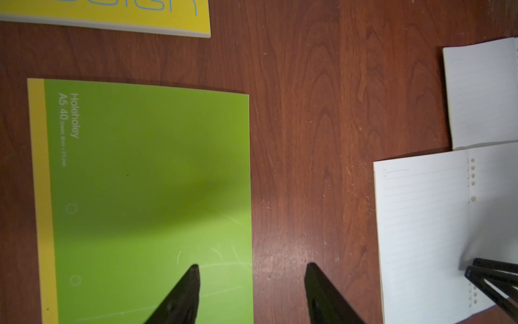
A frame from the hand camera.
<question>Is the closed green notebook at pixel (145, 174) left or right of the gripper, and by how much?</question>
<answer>Left 84 mm</answer>
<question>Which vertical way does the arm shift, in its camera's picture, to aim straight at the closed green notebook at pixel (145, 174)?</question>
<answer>Up</answer>
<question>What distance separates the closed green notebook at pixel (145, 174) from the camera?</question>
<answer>138 mm</answer>
